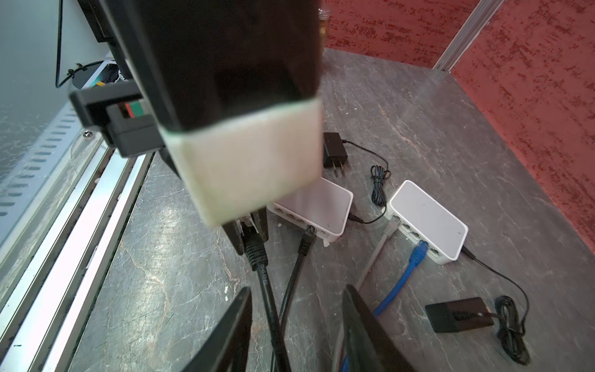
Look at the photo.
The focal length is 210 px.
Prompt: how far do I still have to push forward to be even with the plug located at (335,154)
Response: Looks like 24.2 centimetres.

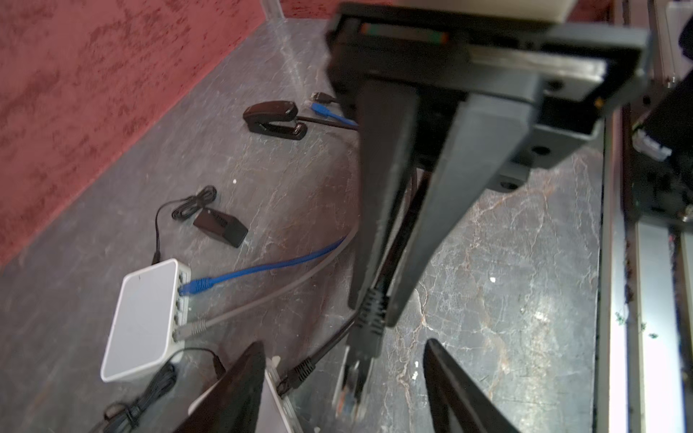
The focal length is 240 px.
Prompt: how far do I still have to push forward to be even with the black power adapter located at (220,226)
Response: Looks like 18.5 centimetres.

